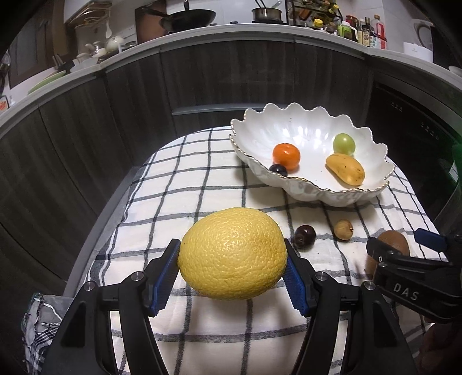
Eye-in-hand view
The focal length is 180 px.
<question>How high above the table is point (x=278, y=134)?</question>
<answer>Point (x=278, y=134) is 2.0 cm above the table.</answer>
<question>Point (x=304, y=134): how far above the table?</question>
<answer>Measured up from the table, point (x=304, y=134) is at 1.9 cm.</answer>
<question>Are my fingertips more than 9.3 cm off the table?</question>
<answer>no</answer>
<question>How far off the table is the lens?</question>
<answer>The camera is 17.7 cm above the table.</answer>
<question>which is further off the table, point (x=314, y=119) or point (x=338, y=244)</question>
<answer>The one that's higher is point (x=314, y=119).</answer>
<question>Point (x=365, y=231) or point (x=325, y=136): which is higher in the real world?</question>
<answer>Of point (x=365, y=231) and point (x=325, y=136), point (x=325, y=136) is higher.</answer>
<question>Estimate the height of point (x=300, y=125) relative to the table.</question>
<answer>Point (x=300, y=125) is 3.4 cm above the table.</answer>
